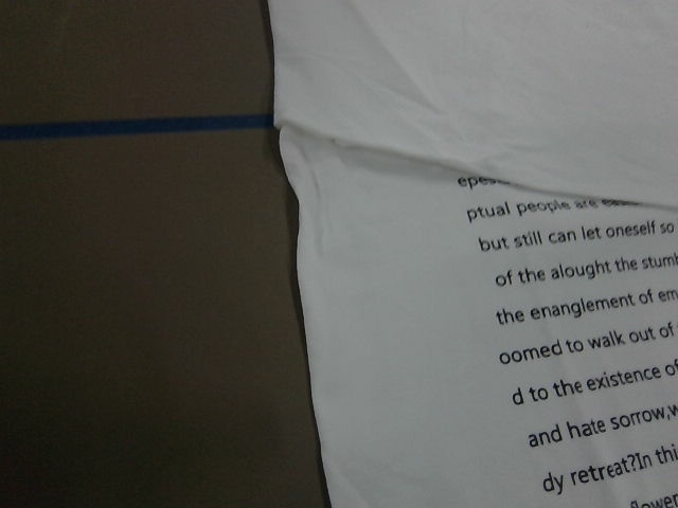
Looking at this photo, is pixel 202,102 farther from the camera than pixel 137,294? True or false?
true
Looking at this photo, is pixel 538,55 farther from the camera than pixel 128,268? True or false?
true
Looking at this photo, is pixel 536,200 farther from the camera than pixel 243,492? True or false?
true
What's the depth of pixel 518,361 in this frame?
27.7 centimeters
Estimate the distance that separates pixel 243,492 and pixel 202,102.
21.4 centimeters
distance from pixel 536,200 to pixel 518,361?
10.6 centimeters
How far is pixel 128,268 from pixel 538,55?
31.5 centimeters
